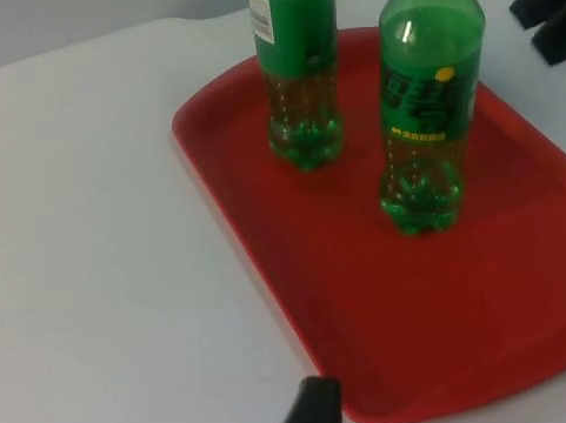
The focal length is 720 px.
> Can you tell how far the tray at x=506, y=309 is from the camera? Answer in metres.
Roughly 0.478 meters from the viewpoint.
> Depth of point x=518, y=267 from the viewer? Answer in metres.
The depth is 0.501 meters.
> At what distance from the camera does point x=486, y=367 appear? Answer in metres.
0.447 meters.
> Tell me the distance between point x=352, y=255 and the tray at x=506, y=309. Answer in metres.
Looks like 0.114 meters.
